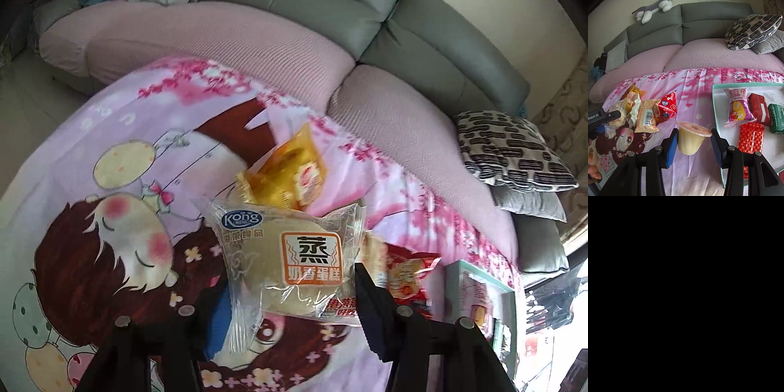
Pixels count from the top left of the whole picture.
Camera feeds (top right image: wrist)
### Let me know the depth of the red-and-gold patterned packet at pixel (750, 137). (Unit: m)
About 0.151 meters.

### Do you know how wide the red triangular pouch at pixel (667, 109) is? (Unit: m)
Just about 0.053 meters.

### How far would I have to move to get from the teal-rimmed tray at pixel (749, 84) to the barcode at pixel (646, 116) in a straight line? (Unit: m)
About 0.283 meters.

